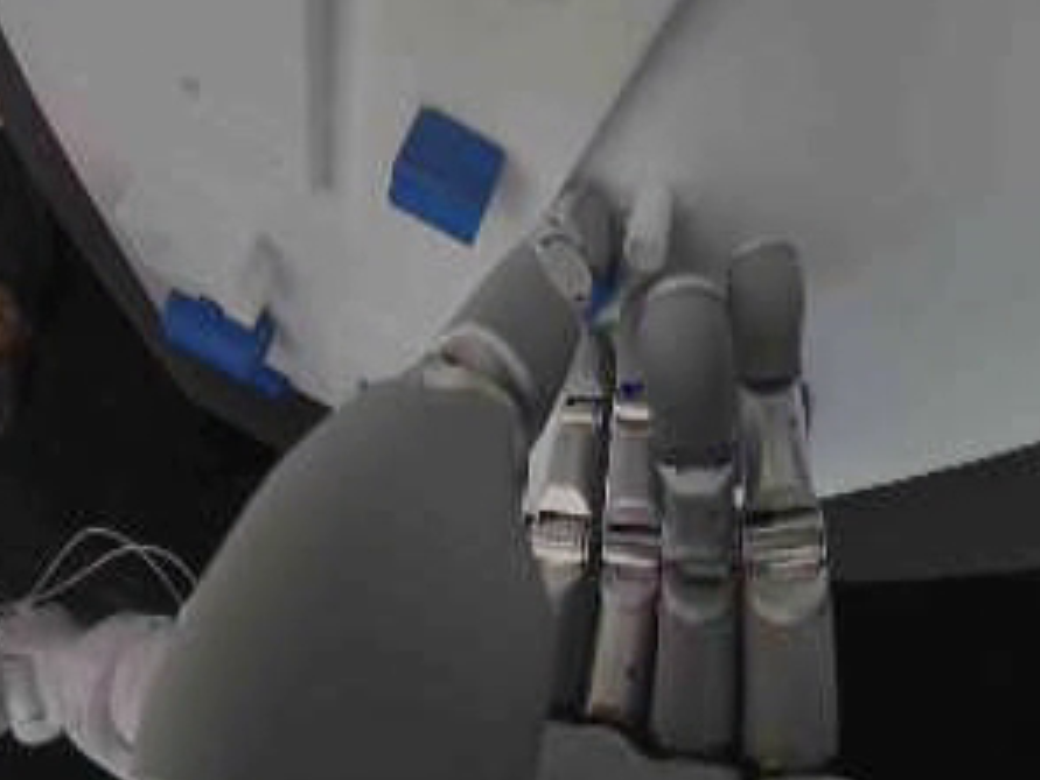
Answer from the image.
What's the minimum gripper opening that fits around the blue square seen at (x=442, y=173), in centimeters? 2.1 centimeters.
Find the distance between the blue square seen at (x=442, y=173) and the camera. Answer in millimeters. 91 millimeters.
